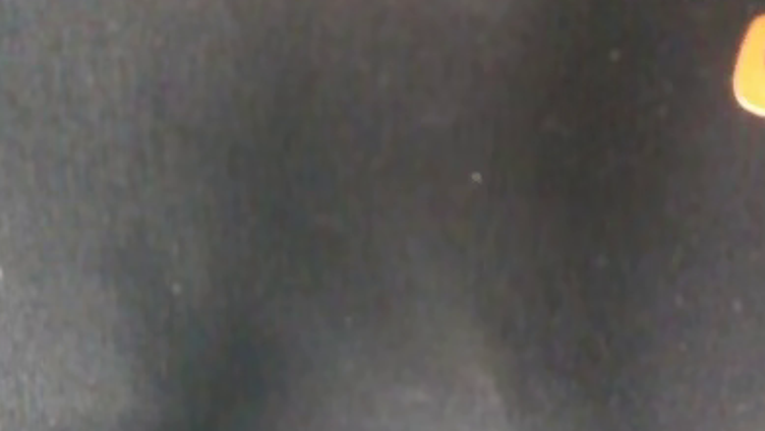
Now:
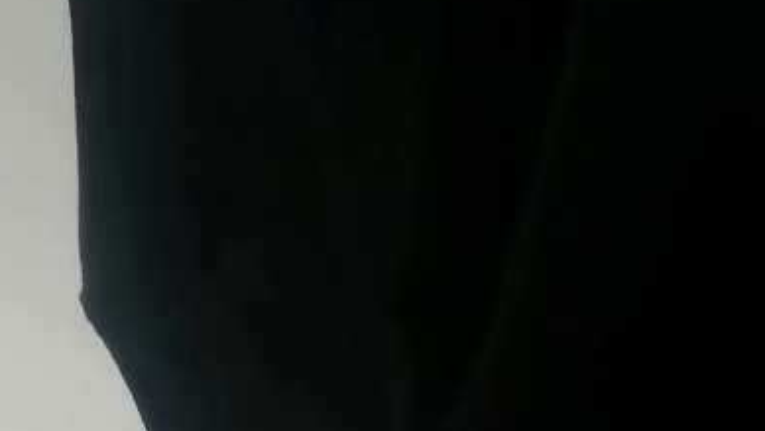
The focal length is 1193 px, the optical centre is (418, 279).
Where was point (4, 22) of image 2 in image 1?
out of view
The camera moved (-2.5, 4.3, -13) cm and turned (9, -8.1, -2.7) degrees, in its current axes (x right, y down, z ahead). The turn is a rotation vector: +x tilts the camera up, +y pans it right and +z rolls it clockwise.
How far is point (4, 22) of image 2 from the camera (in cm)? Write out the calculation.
Same point in image 1: out of view, so can't triangulate
Estimated depth ≈ 24.6 cm
